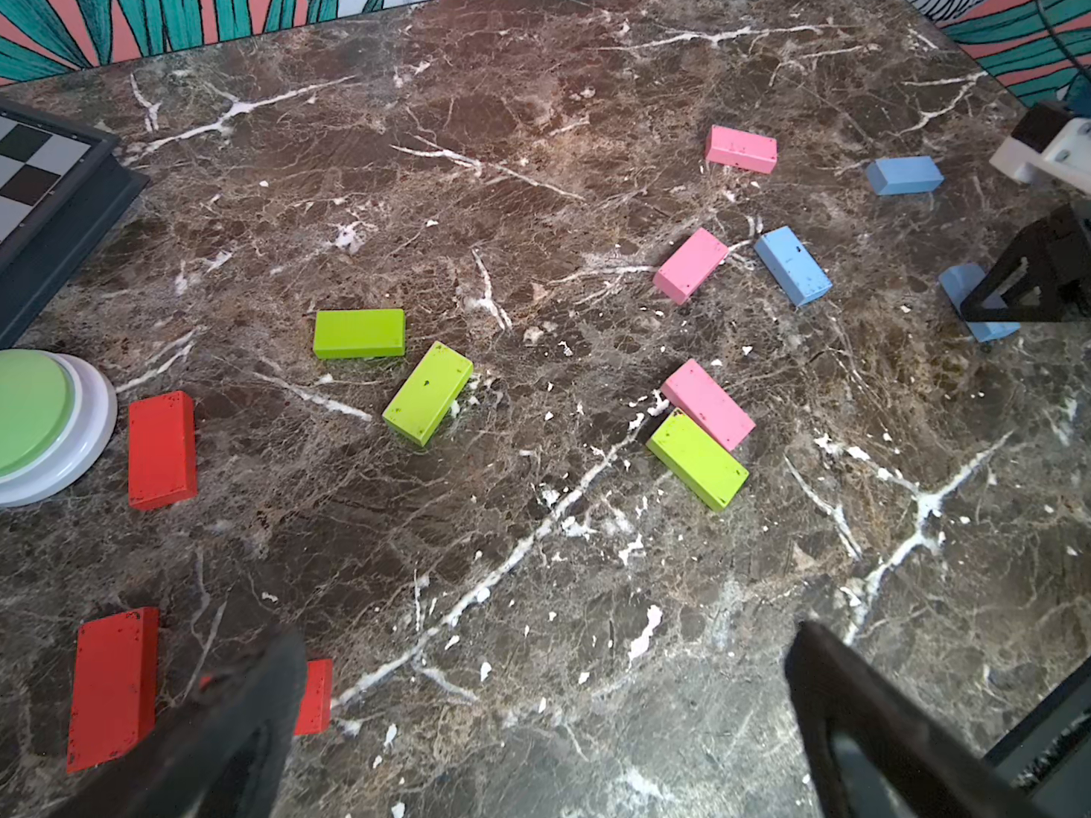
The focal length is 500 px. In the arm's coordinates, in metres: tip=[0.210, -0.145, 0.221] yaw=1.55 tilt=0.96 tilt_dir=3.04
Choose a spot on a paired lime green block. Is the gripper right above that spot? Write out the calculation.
Paired lime green block: at (682, 442)
Spot straight below the gripper: (502, 649)
Gap right in the image ≈ 0.113 m
Gap up in the image ≈ 0.111 m
Image right, in the arm's axes = (cos(yaw), sin(yaw)) = (cos(1.55), sin(1.55)) = (0.021, 1.000)
Image up, in the arm's axes = (-sin(yaw), cos(yaw)) = (-1.000, 0.021)
Move = gap right × image right + gap up × image up = 0.113 × (0.021, 1.000) + 0.111 × (-1.000, 0.021) = (-0.109, 0.115) m
New position = tip + move = (0.210, -0.145) + (-0.109, 0.115) = (0.101, -0.030) m
Distance to move = √((-0.109)² + 0.115²) = 0.158 m
Lined up (within 0.02 m)? 0.158 ≥ 0.02, so no
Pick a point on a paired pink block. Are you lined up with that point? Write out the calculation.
Paired pink block: at (692, 390)
Spot straight below the gripper: (502, 649)
Gap right in the image ≈ 0.124 m
Gap up in the image ≈ 0.148 m
Image right, in the arm's axes = (cos(yaw), sin(yaw)) = (cos(1.55), sin(1.55)) = (0.021, 1.000)
Image up, in the arm's axes = (-sin(yaw), cos(yaw)) = (-1.000, 0.021)
Move = gap right × image right + gap up × image up = 0.124 × (0.021, 1.000) + 0.148 × (-1.000, 0.021) = (-0.145, 0.127) m
New position = tip + move = (0.210, -0.145) + (-0.145, 0.127) = (0.065, -0.018) m
Distance to move = √((-0.145)² + 0.127²) = 0.193 m
Lined up (within 0.02 m)? 0.193 ≥ 0.02, so no
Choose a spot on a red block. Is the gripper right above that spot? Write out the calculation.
Red block: at (116, 663)
Spot straight below the gripper: (502, 649)
Gap right in the image ≈ -0.193 m
Gap up in the image ≈ -0.006 m
Image right, in the arm's axes = (cos(yaw), sin(yaw)) = (cos(1.55), sin(1.55)) = (0.021, 1.000)
Image up, in the arm's axes = (-sin(yaw), cos(yaw)) = (-1.000, 0.021)
Move = gap right × image right + gap up × image up = -0.193 × (0.021, 1.000) + (-0.006) × (-1.000, 0.021) = (0.002, -0.193) m
New position = tip + move = (0.210, -0.145) + (0.002, -0.193) = (0.212, -0.338) m
Distance to move = √(0.002² + (-0.193)²) = 0.193 m
Lined up (within 0.02 m)? 0.193 ≥ 0.02, so no
